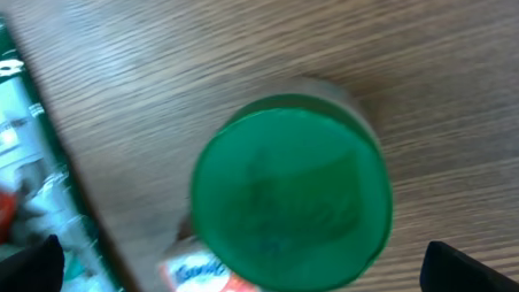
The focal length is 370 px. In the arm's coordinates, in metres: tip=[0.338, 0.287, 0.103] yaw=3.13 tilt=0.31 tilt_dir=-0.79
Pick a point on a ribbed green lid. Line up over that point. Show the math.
Ribbed green lid: at (293, 187)
Where the gripper would land: (260, 212)
Gap right in the image ≈ 0.010 m
Gap up in the image ≈ 0.010 m
Image right, in the arm's axes = (cos(yaw), sin(yaw)) = (cos(3.13), sin(3.13)) = (-1.000, 0.012)
Image up, in the arm's axes = (-sin(yaw), cos(yaw)) = (-0.012, -1.000)
Move = gap right × image right + gap up × image up = 0.010 × (-1.000, 0.012) + 0.010 × (-0.012, -1.000) = (-0.010, -0.010) m
New position = tip + move = (0.338, 0.287) + (-0.010, -0.010) = (0.328, 0.277) m
Distance to move = √((-0.010)² + (-0.010)²) = 0.014 m
Lined up before moving (within 0.02 m)? 0.014 < 0.02, so yes
